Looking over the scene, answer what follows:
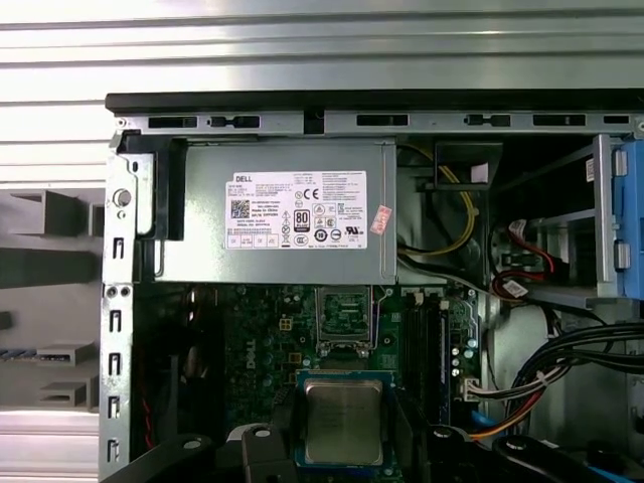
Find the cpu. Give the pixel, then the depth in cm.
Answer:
(342,421), 15.0 cm

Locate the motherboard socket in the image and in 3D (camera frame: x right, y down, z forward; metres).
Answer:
(342,313), at (0.018, 0.060, 0.355)

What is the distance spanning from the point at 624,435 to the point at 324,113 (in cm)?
38.7

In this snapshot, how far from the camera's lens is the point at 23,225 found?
0.38 meters

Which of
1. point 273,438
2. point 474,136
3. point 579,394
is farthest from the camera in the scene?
point 579,394

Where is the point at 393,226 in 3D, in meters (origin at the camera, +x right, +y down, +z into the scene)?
(0.039, -0.011, 0.216)

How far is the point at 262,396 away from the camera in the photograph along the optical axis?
1.168ft

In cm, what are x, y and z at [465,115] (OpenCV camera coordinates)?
(7.5, -6.9, 20.7)

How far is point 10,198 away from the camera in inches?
15.08

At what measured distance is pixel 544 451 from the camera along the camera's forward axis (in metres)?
0.10

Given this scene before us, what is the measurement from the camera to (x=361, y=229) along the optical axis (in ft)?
0.71

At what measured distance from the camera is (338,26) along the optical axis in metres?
0.38

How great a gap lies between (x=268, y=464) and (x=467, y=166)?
18.8cm

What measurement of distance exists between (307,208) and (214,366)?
0.15m

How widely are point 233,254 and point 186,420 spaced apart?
0.11 m

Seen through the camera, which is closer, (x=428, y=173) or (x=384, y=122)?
(x=384, y=122)

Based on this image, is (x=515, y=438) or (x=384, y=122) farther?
(x=384, y=122)

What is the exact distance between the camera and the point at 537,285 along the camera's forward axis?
0.27 meters

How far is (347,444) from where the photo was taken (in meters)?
0.15
